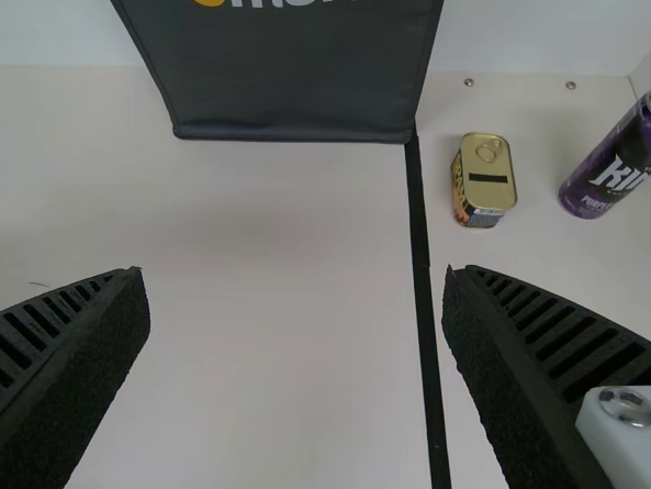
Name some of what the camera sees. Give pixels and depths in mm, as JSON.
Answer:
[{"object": "purple can", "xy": [618, 164], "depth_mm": 417}, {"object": "yellow-topped can", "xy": [484, 175], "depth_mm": 472}]

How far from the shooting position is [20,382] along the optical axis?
0.071 metres

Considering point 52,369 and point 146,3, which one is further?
point 146,3

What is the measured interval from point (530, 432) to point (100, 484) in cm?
42.8

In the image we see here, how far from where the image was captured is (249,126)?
1.749 ft

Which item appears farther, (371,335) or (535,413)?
(371,335)

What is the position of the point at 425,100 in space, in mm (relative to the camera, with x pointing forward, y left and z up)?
(581, -134, 193)

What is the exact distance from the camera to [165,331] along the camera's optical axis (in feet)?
1.439

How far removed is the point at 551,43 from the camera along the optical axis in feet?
1.861

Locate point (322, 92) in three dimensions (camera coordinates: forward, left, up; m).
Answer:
(0.481, 0.004, 0.168)

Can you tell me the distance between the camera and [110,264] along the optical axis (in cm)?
47.2

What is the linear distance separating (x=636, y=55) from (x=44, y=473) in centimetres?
75.3

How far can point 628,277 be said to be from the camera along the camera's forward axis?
0.473 meters

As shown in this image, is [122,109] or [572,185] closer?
[572,185]

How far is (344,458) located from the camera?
0.389m

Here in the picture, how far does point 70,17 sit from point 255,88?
0.274 meters

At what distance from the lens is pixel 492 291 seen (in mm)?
100

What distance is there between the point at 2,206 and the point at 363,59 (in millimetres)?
445
